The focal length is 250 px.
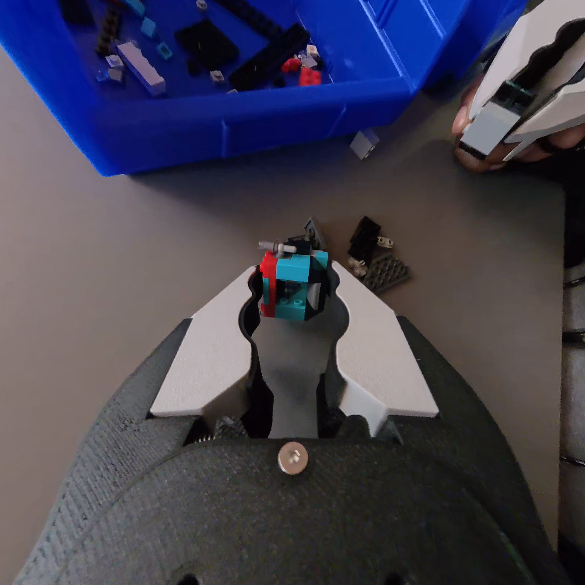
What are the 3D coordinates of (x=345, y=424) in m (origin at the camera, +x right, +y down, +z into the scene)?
(0.013, 0.032, 0.060)

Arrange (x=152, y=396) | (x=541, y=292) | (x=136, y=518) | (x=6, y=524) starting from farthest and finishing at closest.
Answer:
(x=541, y=292) > (x=6, y=524) > (x=152, y=396) > (x=136, y=518)

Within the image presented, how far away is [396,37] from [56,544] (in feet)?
0.89

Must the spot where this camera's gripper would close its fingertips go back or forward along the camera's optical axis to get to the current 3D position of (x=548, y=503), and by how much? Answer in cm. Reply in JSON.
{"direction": "forward", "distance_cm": 3.6}

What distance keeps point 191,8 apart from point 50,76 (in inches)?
6.71

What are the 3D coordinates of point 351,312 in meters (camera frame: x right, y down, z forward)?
(0.023, 0.008, 0.095)

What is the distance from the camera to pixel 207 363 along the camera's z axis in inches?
2.98

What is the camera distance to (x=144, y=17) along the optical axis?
0.576 feet

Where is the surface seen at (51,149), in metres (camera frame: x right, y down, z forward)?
(-0.139, -0.083, 0.141)

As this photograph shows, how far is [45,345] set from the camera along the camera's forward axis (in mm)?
121

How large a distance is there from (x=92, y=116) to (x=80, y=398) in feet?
0.42

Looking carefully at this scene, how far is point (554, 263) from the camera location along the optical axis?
259mm

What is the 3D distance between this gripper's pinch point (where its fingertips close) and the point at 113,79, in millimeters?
164

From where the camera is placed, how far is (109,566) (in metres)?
0.04

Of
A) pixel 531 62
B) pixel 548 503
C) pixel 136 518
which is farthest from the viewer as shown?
pixel 548 503

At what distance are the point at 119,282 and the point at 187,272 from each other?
0.116ft

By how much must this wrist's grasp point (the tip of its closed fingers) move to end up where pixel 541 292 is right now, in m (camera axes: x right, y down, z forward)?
(0.245, 0.017, 0.089)

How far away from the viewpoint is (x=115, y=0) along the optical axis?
16.9 centimetres

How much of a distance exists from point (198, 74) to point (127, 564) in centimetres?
24.9

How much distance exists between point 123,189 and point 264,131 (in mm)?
91

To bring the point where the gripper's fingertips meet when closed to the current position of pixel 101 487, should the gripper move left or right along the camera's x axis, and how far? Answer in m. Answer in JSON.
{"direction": "left", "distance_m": 0.039}

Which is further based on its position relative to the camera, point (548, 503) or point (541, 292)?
point (541, 292)

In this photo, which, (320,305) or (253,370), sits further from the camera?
(320,305)

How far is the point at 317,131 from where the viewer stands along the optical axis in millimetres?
160

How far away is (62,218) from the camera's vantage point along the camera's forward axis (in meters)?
0.14

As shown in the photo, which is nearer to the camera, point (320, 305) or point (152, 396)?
point (152, 396)

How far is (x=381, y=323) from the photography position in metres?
0.09
